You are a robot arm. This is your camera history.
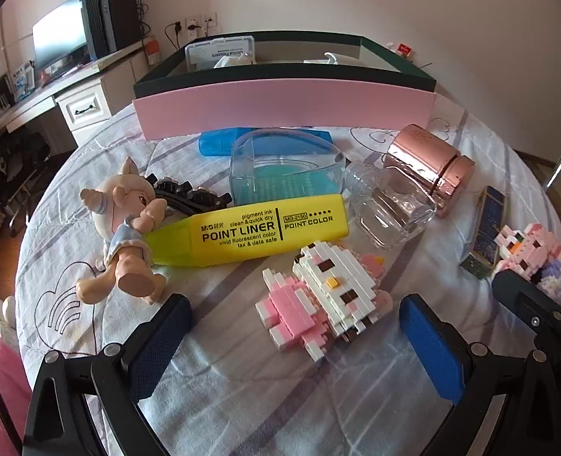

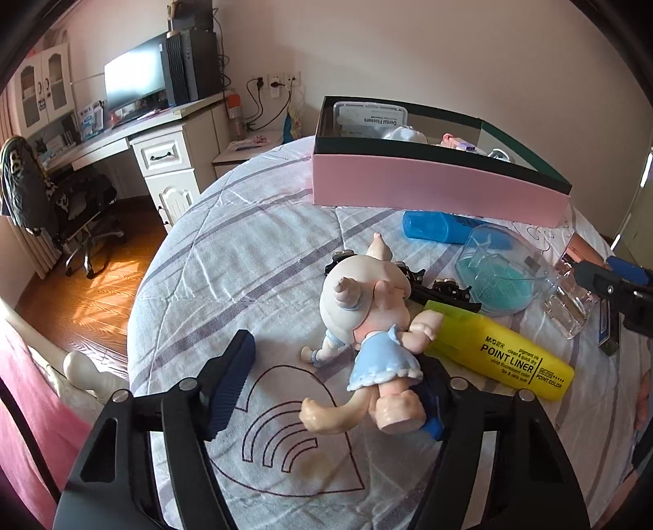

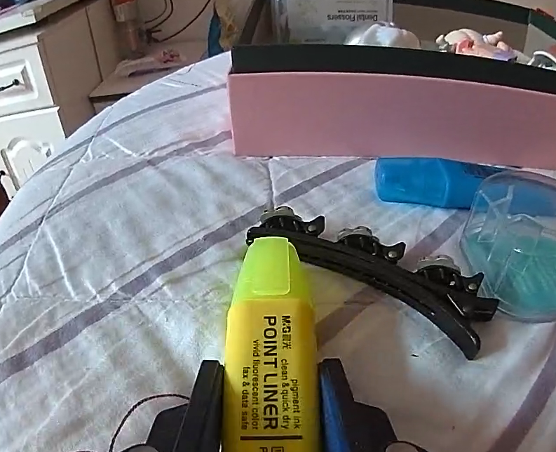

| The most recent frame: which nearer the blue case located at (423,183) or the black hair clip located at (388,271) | the black hair clip |
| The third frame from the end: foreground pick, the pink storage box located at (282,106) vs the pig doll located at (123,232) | the pig doll |
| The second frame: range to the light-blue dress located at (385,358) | 7.8 cm |
